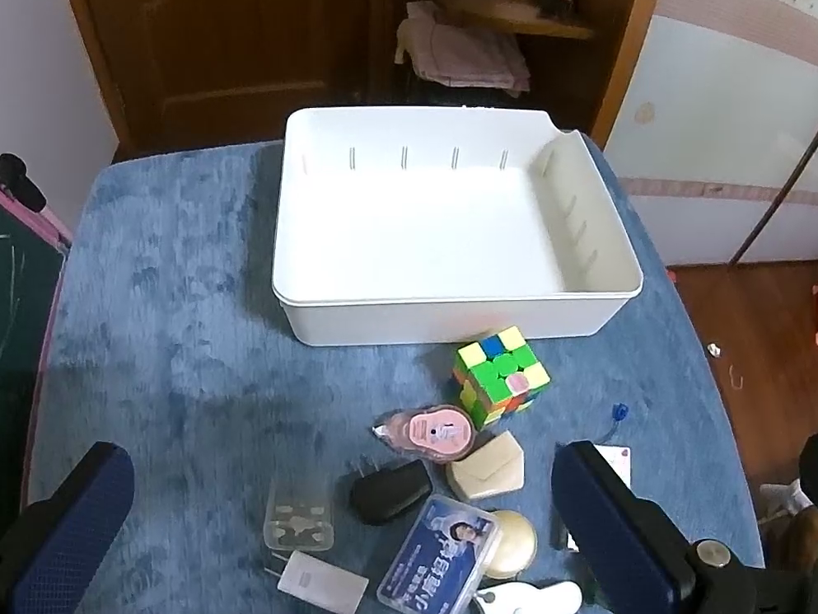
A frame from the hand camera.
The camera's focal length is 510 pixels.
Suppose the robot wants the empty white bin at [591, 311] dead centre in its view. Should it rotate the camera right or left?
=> right
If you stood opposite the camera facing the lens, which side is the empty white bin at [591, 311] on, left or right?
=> left
